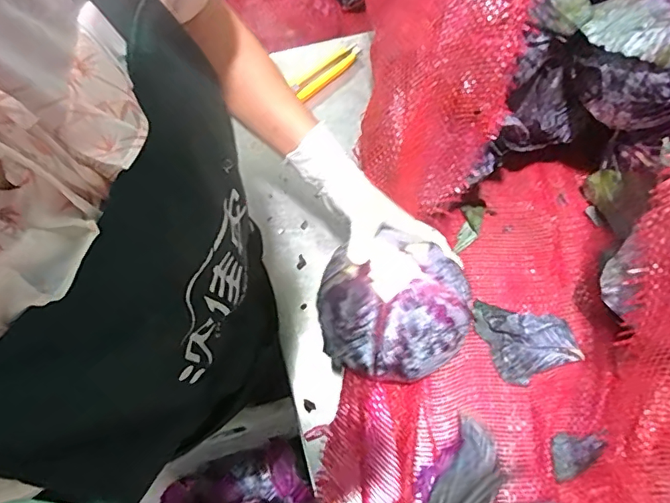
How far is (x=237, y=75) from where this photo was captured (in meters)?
0.45

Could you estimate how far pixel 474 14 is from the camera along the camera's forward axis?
1.462 ft

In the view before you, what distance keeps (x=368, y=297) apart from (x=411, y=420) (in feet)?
0.54

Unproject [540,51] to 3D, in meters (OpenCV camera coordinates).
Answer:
(0.194, -0.189, 0.468)

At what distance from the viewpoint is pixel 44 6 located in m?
0.21

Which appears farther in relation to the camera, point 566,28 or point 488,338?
point 488,338

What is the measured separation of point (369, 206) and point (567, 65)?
0.871ft

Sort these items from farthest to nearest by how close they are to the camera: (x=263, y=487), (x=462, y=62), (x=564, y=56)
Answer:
(x=263, y=487)
(x=564, y=56)
(x=462, y=62)

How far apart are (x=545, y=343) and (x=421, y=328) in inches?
7.90

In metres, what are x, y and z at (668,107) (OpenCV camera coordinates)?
(0.310, -0.133, 0.461)

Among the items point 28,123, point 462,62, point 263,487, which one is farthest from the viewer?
point 263,487

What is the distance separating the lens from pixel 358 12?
4.030 feet

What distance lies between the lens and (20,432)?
0.698 feet

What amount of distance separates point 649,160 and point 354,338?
0.37 m

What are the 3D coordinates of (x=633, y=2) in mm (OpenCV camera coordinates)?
(270, -224, 448)

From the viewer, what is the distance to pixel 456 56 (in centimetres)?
46.1

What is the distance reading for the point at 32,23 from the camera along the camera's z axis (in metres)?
0.20

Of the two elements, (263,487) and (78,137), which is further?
(263,487)

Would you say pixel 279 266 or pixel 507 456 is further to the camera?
pixel 279 266

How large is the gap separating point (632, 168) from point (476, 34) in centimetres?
23.6

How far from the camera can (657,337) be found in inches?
15.32

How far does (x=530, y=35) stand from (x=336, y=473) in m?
0.45

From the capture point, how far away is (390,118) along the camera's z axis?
50.9 cm
